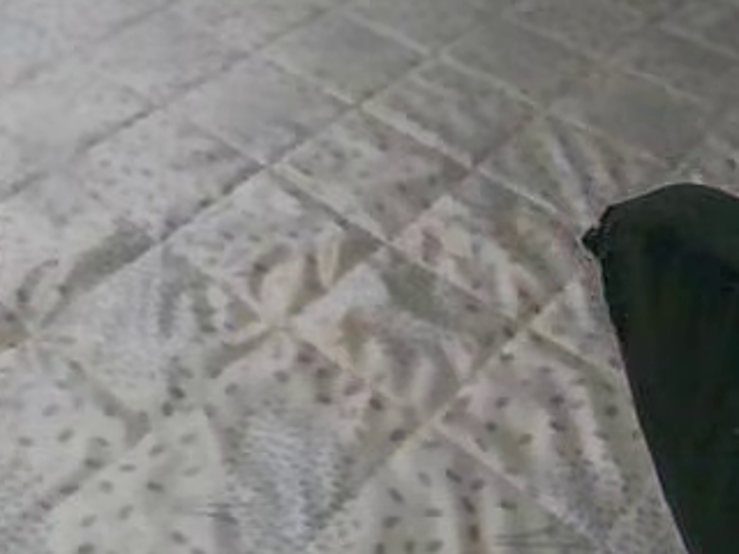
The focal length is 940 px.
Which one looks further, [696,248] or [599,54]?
[599,54]

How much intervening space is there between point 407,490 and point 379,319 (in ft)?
0.362

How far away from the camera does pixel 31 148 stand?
0.624 metres

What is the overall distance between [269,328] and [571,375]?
0.570 ft

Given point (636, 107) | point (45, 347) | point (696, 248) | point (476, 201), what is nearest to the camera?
point (696, 248)

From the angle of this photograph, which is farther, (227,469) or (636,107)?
(636,107)

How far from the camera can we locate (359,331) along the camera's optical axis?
56.5 centimetres

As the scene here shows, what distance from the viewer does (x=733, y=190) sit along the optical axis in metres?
0.704

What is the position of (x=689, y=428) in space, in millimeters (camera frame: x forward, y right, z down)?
(94, 29, 14)

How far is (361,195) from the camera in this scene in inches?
25.31

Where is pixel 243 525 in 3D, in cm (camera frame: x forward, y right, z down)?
(47.4, -6.3, 12.2)

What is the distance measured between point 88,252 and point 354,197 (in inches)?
7.17

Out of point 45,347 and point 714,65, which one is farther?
point 714,65

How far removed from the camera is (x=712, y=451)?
9.1 centimetres

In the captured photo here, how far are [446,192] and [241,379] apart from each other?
212 millimetres

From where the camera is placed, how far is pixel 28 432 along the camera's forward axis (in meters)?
0.484

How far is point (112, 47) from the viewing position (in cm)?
71.4

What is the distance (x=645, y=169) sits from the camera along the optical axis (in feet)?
2.307

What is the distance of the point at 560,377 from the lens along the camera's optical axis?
0.564m

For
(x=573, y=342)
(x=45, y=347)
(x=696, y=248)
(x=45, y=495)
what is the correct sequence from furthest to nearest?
(x=573, y=342) > (x=45, y=347) > (x=45, y=495) > (x=696, y=248)

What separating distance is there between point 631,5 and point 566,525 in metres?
0.531

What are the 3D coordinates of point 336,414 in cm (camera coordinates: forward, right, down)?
(52.3, -1.9, 7.4)

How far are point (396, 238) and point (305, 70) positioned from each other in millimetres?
188
